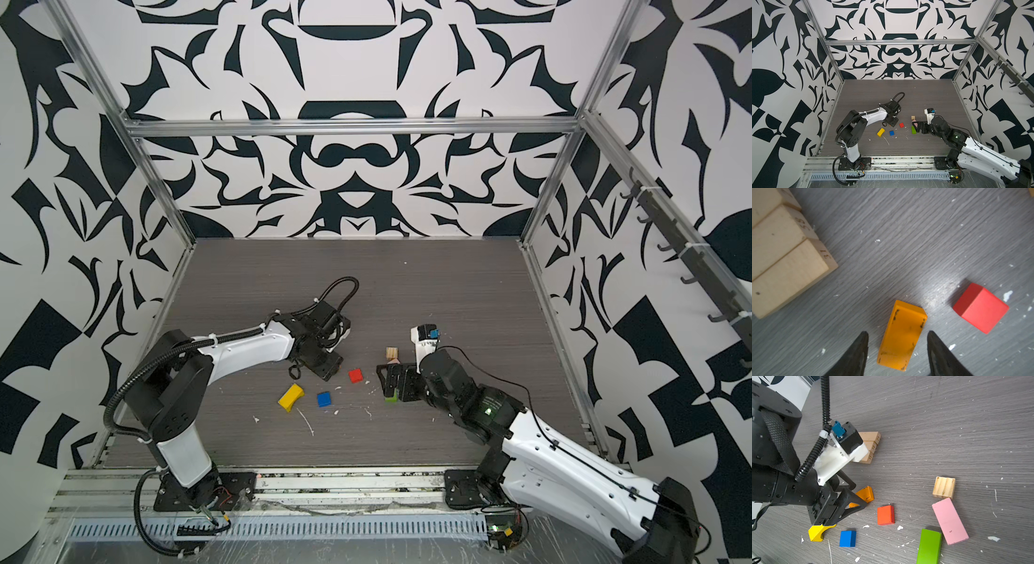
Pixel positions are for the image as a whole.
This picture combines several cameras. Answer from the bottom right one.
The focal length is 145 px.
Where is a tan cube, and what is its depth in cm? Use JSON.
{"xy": [944, 487], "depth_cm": 23.0}
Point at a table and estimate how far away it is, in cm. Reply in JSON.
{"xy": [1001, 413], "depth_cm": 23.6}
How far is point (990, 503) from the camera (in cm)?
20.6
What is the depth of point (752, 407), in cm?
12.7
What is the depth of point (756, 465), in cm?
16.4
